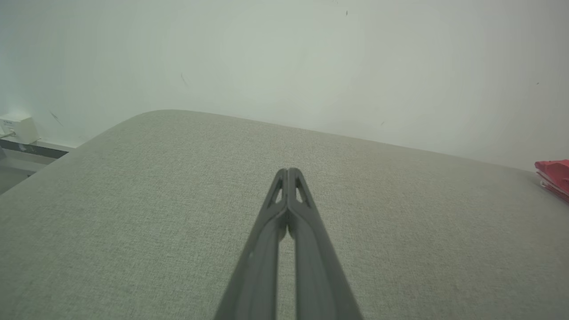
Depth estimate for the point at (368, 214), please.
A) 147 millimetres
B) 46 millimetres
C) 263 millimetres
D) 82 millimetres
C) 263 millimetres

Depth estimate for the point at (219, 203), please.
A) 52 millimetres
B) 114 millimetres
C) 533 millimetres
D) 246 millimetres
D) 246 millimetres

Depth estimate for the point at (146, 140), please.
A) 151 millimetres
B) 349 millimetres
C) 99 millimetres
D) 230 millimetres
B) 349 millimetres

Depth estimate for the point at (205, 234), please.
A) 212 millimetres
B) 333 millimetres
A) 212 millimetres

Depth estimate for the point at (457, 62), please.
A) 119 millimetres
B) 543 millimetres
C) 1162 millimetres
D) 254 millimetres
B) 543 millimetres

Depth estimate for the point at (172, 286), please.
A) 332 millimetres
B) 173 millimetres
B) 173 millimetres

